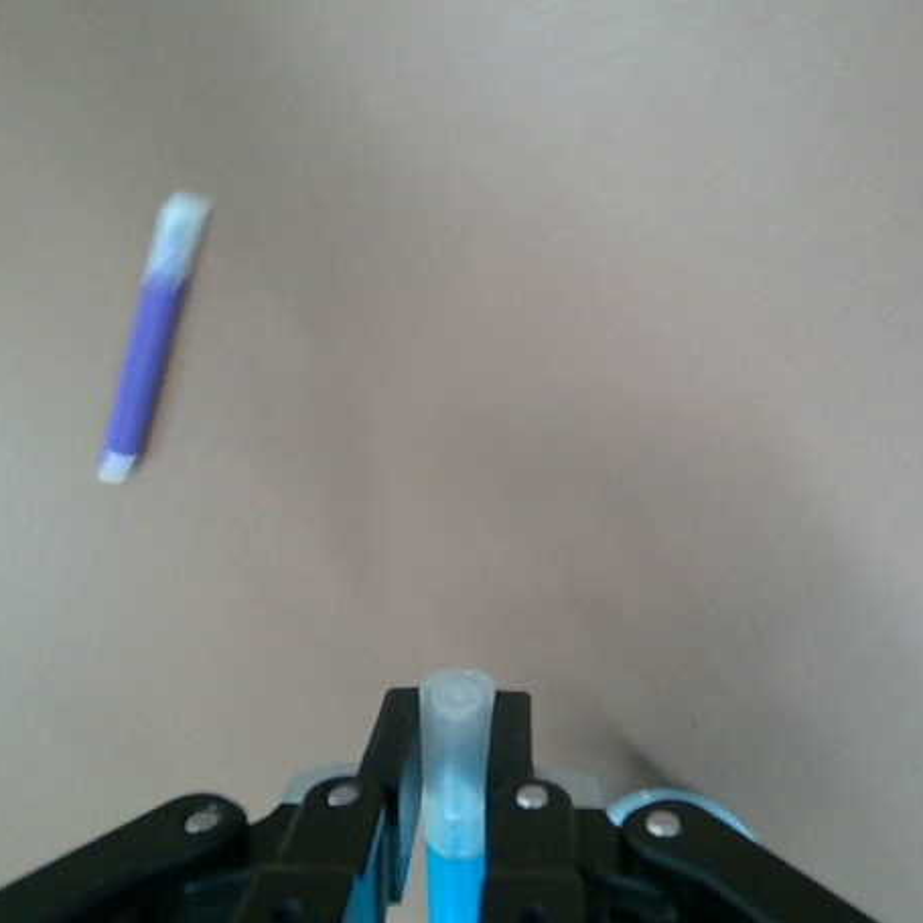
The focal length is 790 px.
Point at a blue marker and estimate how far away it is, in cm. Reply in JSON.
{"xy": [449, 879], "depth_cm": 15.9}
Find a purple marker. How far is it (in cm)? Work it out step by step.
Pixel: (151, 341)
Opposite edges: (116, 481), (188, 193)
Apparent size = √((188 - 116)² + (481 - 193)²) = 297 px
Real size ≈ 14.0 cm
Depth = focal length · real size / apparent size = 790 · 14.0 / 297 = 37.2 cm
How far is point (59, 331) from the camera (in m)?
0.361
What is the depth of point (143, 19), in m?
0.318
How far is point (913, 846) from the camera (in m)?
0.338
